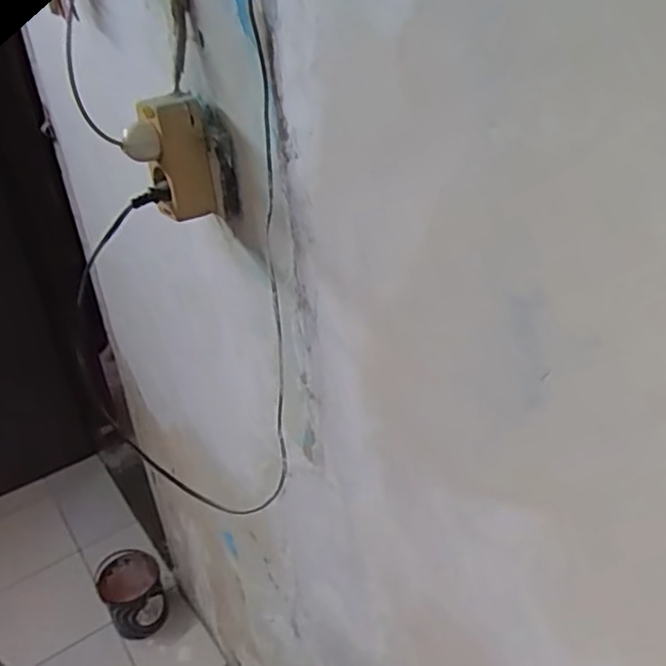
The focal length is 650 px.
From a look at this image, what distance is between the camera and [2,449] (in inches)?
81.41

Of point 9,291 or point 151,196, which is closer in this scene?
point 151,196

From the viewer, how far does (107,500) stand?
2.088m

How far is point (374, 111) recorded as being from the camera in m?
0.442

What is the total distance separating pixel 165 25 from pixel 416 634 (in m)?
0.638

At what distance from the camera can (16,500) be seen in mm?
2057

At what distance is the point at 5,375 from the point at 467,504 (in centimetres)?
187.0

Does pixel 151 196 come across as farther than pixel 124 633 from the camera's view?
No

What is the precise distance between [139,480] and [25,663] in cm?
62.5

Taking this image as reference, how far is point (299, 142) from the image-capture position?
491mm

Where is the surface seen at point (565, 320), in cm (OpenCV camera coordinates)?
(12.8, -0.7, 35.8)

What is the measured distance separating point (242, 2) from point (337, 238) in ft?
0.653

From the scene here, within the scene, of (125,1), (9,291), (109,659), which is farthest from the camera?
(9,291)

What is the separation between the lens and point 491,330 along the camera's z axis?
41.0 centimetres

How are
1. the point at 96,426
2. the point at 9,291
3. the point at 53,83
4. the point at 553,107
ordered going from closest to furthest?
the point at 553,107 < the point at 53,83 < the point at 9,291 < the point at 96,426

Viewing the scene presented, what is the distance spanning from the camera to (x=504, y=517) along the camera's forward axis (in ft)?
1.531

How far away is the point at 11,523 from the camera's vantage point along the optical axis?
77.76 inches

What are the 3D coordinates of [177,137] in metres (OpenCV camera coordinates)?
(-0.138, -0.174, 0.581)

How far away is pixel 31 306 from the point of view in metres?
1.899

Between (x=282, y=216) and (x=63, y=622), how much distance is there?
160.6cm

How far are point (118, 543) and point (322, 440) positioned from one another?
1.557 m

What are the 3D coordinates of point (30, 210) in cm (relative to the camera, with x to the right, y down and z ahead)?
(-76.0, -30.9, 164.3)

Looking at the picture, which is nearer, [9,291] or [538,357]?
[538,357]
